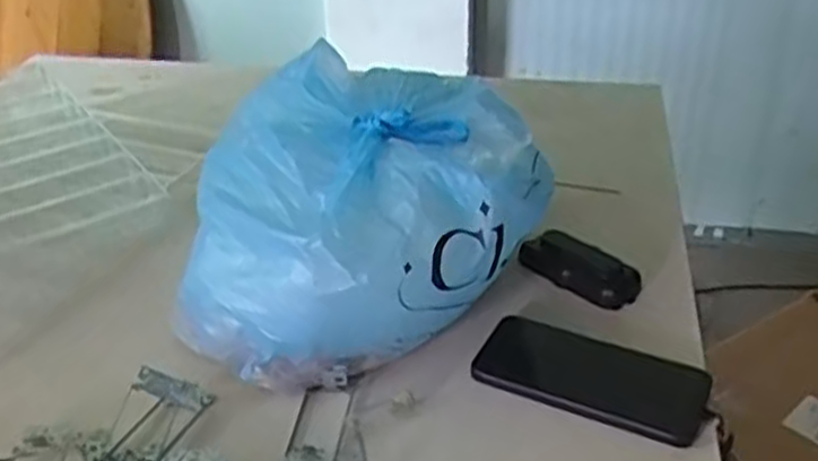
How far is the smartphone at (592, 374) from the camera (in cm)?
64.3
